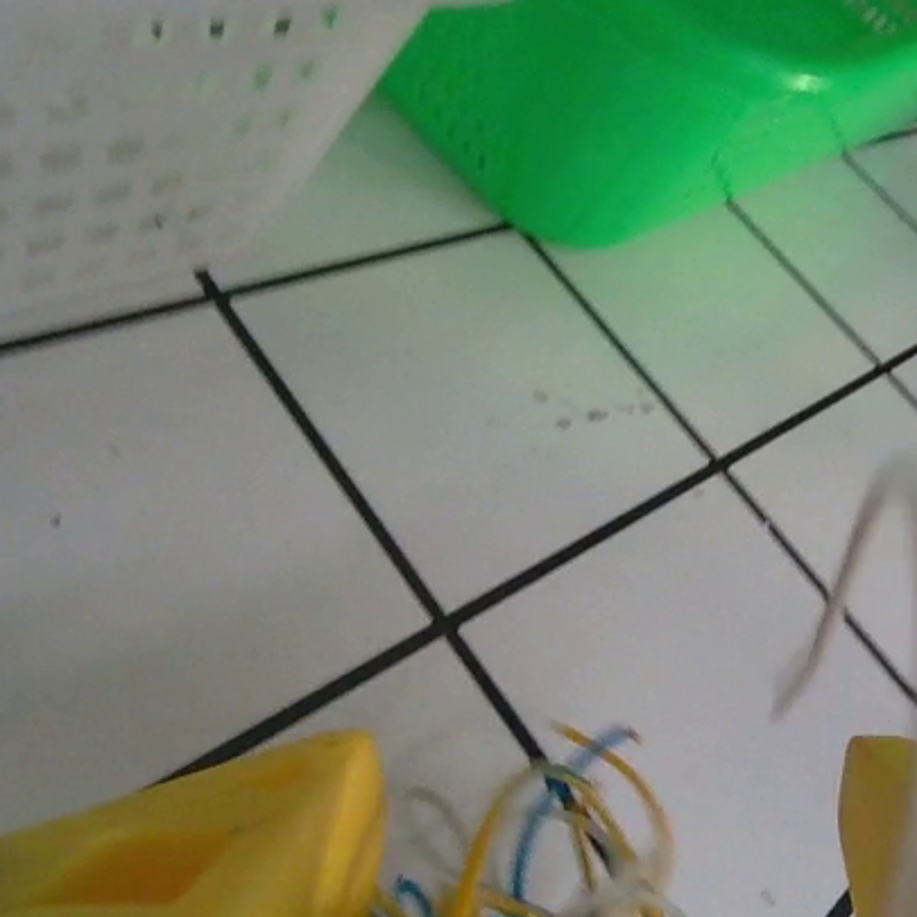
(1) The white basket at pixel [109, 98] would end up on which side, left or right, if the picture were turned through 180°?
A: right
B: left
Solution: A
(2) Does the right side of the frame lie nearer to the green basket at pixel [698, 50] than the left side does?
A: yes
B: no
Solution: A
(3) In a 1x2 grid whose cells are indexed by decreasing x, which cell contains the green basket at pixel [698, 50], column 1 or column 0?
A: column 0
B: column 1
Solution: A
